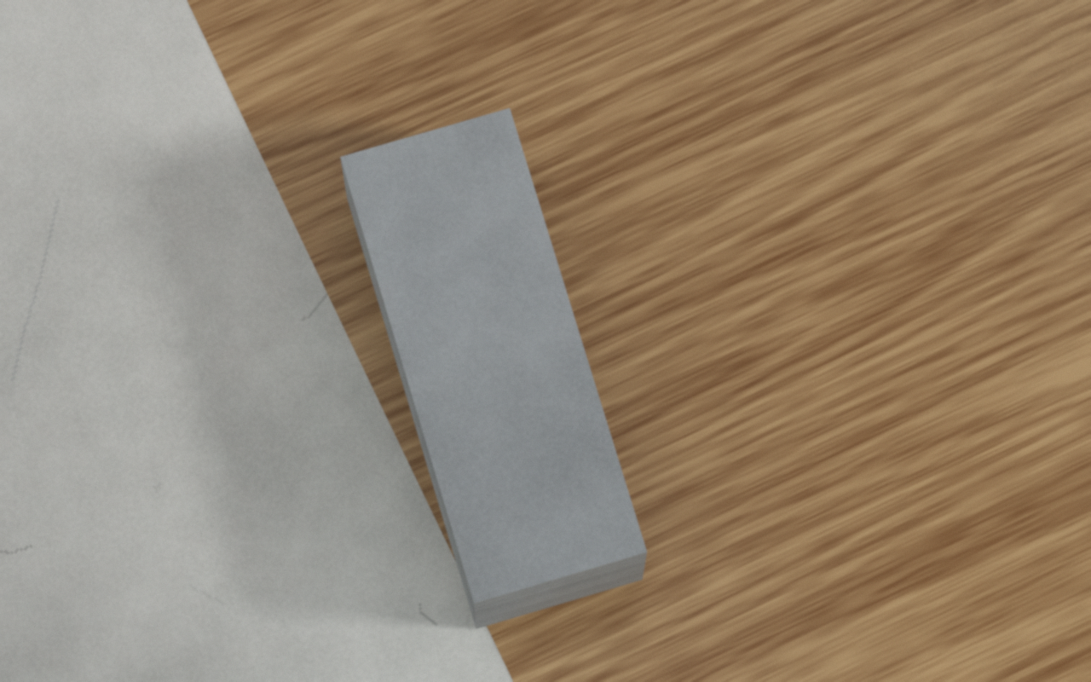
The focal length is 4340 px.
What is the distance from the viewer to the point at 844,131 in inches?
38.82

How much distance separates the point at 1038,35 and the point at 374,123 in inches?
6.02

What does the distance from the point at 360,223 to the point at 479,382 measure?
0.044 metres

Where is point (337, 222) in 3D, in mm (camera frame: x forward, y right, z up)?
(981, -47, 27)

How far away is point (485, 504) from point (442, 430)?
1.8 centimetres

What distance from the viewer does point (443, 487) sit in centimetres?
93.0

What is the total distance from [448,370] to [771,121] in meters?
0.105

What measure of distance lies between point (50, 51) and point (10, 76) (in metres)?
0.011

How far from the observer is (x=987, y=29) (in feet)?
3.252

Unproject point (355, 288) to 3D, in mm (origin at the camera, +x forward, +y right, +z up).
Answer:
(978, -43, 12)

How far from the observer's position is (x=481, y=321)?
36.94 inches

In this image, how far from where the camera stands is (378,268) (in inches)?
37.03

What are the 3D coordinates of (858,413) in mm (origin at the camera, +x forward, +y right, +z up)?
(972, 70, -16)

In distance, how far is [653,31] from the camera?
0.991 metres

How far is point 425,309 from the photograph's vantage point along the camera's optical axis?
939 millimetres

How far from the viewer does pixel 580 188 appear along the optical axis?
0.983 m

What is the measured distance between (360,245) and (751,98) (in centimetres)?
9.5

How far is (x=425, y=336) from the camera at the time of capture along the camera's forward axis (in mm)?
937
